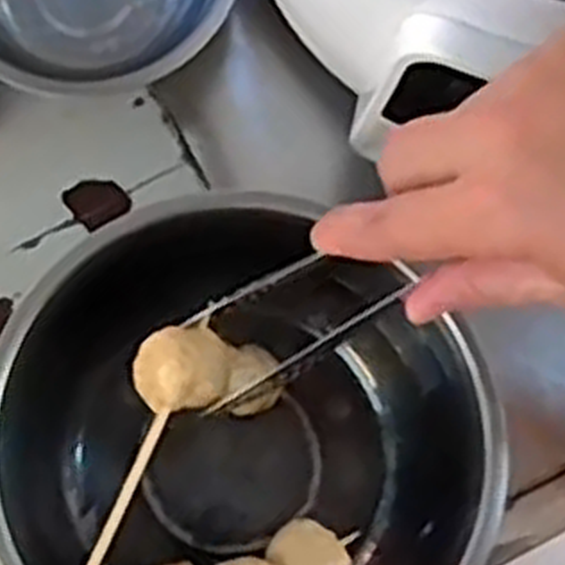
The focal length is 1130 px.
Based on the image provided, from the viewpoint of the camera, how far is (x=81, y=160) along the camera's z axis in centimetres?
60.1

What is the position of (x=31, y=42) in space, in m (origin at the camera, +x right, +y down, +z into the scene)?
(-0.136, -0.130, 0.604)

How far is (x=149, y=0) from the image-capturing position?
0.623 m

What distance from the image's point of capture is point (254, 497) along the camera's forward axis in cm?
55.8

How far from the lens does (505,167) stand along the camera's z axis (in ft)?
1.118

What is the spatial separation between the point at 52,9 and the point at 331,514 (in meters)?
0.310

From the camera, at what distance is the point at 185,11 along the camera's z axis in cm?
61.8

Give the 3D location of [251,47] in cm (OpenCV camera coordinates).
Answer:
(-1.9, -14.0, 68.1)

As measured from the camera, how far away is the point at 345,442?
577mm

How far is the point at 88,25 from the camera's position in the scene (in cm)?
61.7

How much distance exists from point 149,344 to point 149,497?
6.38 inches

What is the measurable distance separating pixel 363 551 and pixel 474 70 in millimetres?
205

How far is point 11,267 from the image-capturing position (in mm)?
582

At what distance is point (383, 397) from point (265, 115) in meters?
0.238

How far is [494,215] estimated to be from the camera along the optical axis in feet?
1.123

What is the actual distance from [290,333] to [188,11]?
186mm

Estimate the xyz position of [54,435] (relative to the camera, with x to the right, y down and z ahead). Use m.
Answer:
(-0.109, 0.073, 0.529)
